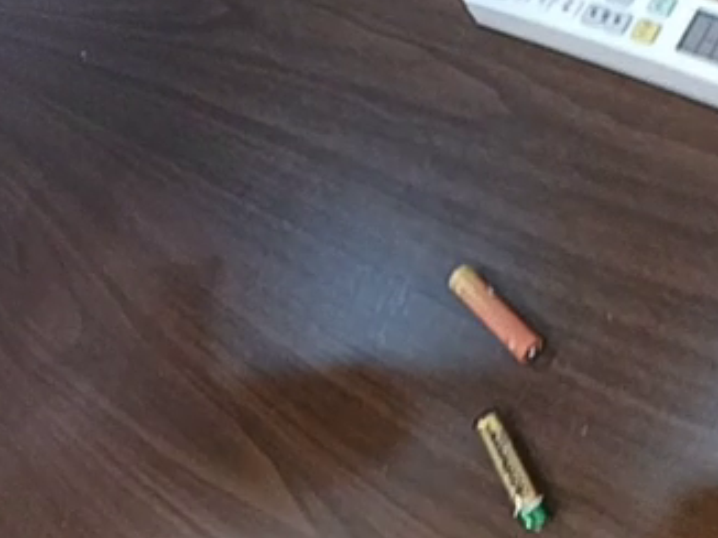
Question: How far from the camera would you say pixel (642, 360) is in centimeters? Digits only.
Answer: 23.8

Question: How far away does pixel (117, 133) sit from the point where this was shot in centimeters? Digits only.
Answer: 43.2

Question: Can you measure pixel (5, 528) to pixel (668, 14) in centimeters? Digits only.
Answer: 41.3

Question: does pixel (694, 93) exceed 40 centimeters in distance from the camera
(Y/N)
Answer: N

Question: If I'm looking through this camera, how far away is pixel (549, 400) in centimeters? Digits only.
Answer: 25.0

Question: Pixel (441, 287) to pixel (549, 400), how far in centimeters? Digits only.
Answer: 6.2

